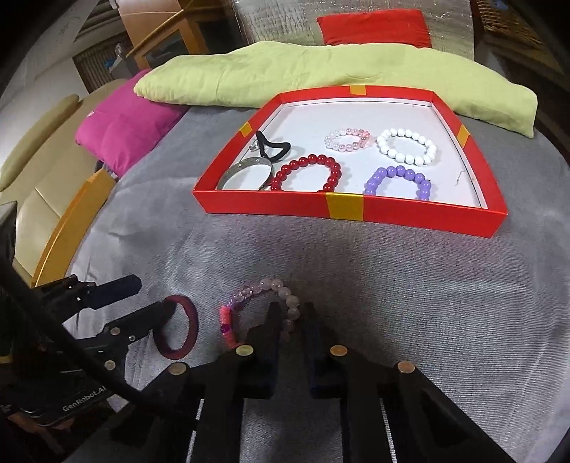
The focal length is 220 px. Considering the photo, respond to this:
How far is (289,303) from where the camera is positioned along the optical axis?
5.20 inches

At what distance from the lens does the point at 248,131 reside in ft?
0.840

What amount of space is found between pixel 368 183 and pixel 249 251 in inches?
4.37

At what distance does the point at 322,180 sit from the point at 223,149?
4.82 inches

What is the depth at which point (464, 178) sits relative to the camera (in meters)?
0.152

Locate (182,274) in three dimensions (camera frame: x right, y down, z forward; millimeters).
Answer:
(-92, 20, 174)

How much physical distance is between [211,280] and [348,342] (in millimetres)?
110

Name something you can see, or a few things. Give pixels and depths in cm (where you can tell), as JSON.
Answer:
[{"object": "dark red ring bracelet", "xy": [192, 320]}, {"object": "red box", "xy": [427, 213], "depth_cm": 12.5}]

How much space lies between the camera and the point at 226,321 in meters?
0.136

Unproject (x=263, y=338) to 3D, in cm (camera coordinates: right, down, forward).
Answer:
(-1.1, 3.8, 9.0)

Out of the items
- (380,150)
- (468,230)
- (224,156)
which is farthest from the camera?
(224,156)

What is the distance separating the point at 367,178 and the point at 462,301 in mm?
126

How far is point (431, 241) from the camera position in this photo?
133 millimetres

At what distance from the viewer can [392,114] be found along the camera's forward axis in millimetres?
235

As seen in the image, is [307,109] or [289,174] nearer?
[289,174]

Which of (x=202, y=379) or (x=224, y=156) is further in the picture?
(x=224, y=156)

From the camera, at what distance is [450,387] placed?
0.079m

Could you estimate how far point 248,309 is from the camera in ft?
0.464
